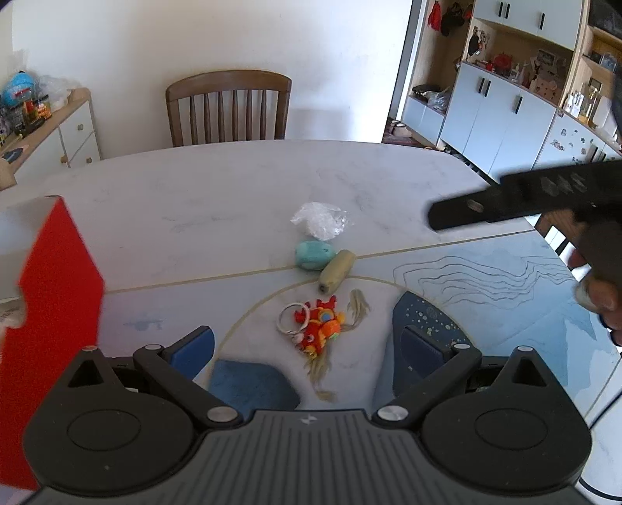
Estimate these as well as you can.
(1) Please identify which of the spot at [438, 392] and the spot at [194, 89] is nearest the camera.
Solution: the spot at [438, 392]
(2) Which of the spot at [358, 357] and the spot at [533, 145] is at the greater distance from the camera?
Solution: the spot at [533, 145]
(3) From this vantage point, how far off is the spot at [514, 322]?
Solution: 0.267 metres
